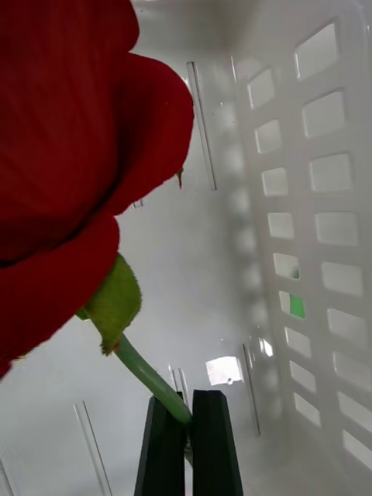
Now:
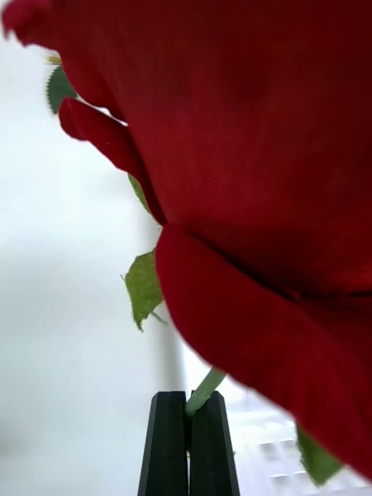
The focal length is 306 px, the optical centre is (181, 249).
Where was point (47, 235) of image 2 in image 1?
out of view
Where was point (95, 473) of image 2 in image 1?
out of view
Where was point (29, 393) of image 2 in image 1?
out of view
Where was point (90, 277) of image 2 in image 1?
out of view
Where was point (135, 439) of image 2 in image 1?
out of view
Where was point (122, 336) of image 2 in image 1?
out of view
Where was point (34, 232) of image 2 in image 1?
out of view
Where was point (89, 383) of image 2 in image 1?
out of view
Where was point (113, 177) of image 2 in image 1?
out of view
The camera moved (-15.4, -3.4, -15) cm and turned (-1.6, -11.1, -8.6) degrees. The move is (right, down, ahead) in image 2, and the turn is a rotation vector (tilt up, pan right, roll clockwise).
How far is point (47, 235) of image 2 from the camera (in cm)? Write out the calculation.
Match in image 1: out of view, so can't triangulate
Depth ≈ 30.7 cm
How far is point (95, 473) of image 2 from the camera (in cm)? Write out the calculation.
Match in image 1: out of view, so can't triangulate
Depth ≈ 35.9 cm
